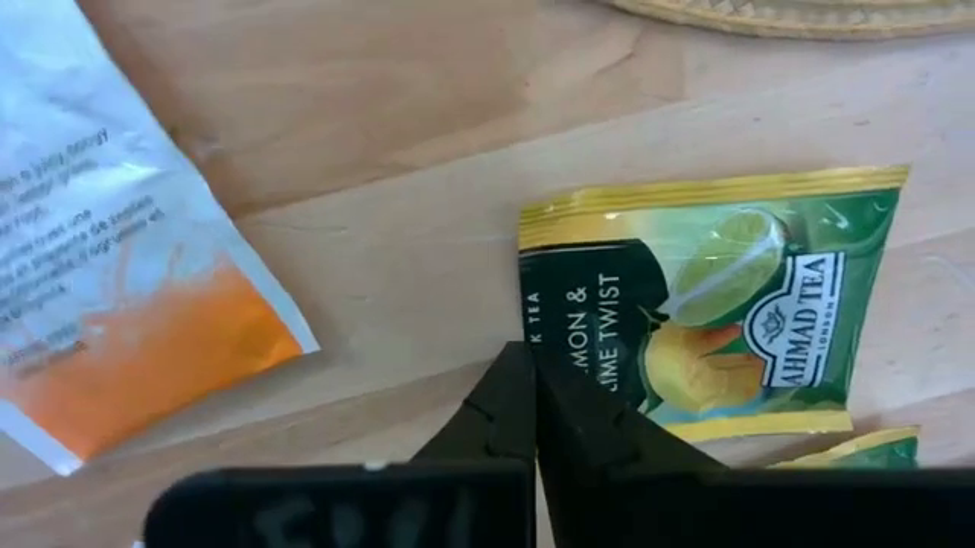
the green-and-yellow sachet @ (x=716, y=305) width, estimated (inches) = 3.0
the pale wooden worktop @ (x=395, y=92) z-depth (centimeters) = 8.4
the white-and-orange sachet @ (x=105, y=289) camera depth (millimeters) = 86
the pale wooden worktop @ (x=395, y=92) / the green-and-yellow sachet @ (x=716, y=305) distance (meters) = 0.076
